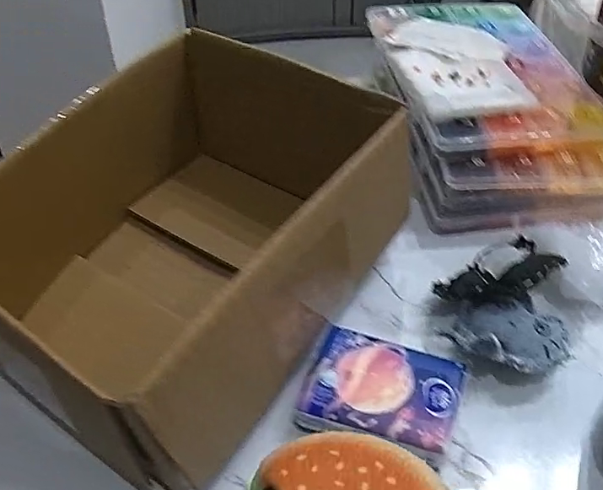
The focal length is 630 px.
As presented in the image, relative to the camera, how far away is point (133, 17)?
3.604 ft

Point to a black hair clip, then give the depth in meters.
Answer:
[501,277], 0.315 meters

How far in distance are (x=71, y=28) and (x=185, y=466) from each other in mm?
830

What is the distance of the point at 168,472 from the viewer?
237 mm

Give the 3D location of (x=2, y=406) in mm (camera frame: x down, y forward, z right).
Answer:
(81, 310, -167)

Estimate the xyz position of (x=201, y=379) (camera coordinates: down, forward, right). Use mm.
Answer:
(49, 229, -38)

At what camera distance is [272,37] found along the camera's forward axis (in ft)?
6.285

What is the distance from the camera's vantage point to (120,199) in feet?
1.231

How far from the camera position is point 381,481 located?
0.462 ft

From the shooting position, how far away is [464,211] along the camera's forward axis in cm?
36.7

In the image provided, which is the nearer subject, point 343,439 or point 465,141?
point 343,439

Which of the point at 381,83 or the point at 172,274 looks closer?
the point at 172,274

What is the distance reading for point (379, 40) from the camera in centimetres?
44.9

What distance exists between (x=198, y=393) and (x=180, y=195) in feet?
0.618

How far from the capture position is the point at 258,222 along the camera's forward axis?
378 millimetres

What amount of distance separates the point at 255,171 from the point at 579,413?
24.4 centimetres

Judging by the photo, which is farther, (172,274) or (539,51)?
(539,51)

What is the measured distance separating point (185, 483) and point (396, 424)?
0.318 ft

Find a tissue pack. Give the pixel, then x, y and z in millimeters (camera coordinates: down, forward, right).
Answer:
(383,388), at (66, 282, 38)
